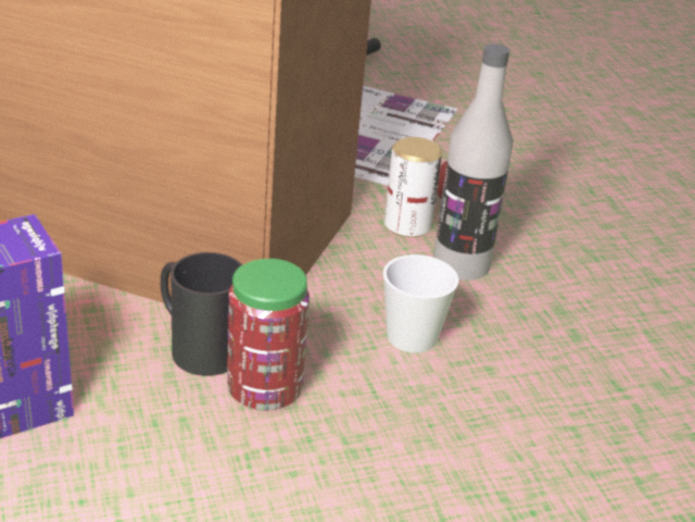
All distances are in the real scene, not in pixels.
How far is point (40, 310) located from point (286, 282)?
242mm

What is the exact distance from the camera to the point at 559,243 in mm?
1505

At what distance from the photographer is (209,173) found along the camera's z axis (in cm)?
119.8

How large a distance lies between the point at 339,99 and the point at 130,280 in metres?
0.332

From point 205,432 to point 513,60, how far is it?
1.124m

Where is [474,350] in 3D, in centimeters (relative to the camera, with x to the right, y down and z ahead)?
(14.9, 10.5, 129.1)

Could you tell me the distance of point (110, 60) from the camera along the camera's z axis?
1168 millimetres

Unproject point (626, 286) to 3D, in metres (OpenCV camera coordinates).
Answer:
(0.362, 0.033, 1.429)

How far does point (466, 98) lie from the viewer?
6.117 feet

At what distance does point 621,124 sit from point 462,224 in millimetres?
586

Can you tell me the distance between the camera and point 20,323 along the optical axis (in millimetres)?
1048

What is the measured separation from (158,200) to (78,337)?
0.594 ft

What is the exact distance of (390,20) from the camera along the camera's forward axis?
2.132m

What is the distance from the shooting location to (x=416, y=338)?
126.4 cm

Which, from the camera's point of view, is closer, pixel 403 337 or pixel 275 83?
pixel 275 83

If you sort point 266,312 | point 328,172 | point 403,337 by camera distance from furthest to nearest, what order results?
1. point 328,172
2. point 403,337
3. point 266,312

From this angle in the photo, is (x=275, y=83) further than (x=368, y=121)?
No

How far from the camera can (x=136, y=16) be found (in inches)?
44.44

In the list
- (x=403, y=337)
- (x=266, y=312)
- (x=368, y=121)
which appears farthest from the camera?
(x=368, y=121)

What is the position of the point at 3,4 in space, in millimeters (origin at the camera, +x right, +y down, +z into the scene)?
(-369, -274, 1180)

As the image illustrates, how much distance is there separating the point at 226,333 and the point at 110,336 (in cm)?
15.6

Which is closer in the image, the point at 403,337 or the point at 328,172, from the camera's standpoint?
the point at 403,337

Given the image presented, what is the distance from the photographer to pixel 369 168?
1.636m
